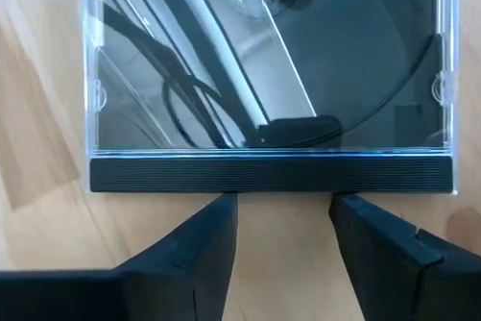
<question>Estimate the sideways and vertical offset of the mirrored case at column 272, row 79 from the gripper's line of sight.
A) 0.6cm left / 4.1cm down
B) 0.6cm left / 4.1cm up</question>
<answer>B</answer>
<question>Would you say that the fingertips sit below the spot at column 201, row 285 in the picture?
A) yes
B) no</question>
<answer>B</answer>
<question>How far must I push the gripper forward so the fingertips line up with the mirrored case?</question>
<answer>0.9cm</answer>
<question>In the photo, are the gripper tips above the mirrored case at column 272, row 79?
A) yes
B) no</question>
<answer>B</answer>
